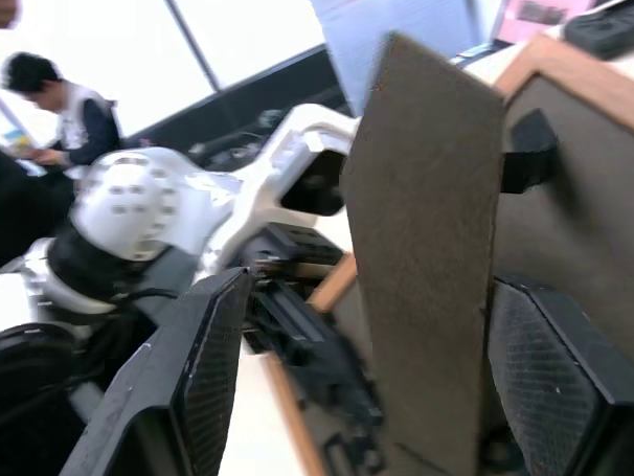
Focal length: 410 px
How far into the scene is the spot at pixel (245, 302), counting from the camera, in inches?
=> Close to 3.8in.
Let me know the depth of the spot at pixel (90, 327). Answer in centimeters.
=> It's 31.0cm away.
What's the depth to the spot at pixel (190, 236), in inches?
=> 9.7in, roughly.
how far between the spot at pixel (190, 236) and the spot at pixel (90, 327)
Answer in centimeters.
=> Estimated: 13.4cm.
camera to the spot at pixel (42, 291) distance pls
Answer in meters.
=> It's 0.286m away.
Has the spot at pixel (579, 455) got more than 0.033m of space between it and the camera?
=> yep
